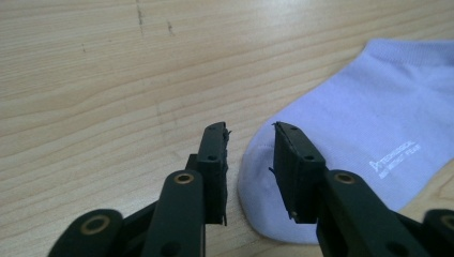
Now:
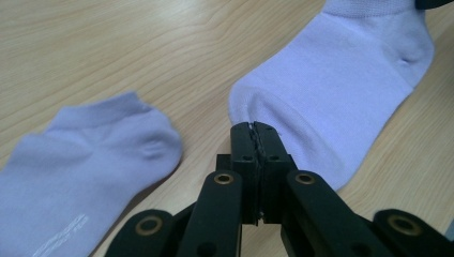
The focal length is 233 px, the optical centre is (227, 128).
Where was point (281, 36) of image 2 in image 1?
out of view
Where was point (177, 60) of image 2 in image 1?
out of view
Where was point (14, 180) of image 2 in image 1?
[342, 90]
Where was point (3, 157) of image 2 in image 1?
[321, 68]
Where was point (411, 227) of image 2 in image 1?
on the gripper
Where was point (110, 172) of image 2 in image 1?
[441, 112]
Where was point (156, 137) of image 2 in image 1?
out of view
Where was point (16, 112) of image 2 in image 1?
[322, 33]
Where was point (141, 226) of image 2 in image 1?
on the gripper
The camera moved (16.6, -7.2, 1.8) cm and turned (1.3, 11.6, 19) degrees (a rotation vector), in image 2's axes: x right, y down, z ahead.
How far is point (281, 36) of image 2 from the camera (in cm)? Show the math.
Match in image 1: out of view, so can't triangulate
Estimated depth ≈ 22.8 cm
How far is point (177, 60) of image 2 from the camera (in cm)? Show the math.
Match in image 1: out of view, so can't triangulate
Estimated depth ≈ 20.5 cm
